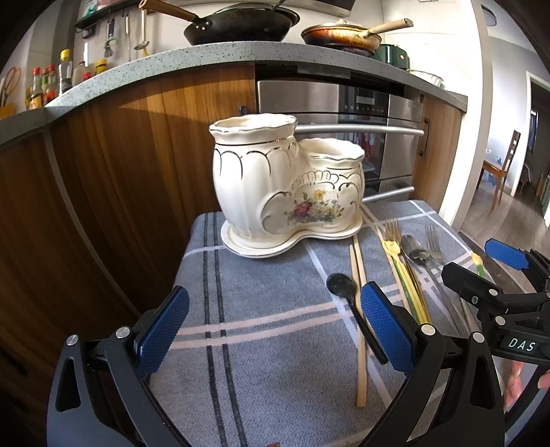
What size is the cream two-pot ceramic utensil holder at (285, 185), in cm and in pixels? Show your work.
Physical size ≈ 14.4 cm
Edge pixels: (284, 114), (295, 244)
Size in pixels = √((295 − 284)² + (244 − 114)²) = 130 px
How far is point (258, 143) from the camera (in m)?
0.166
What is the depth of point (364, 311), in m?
0.103
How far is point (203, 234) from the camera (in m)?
0.293
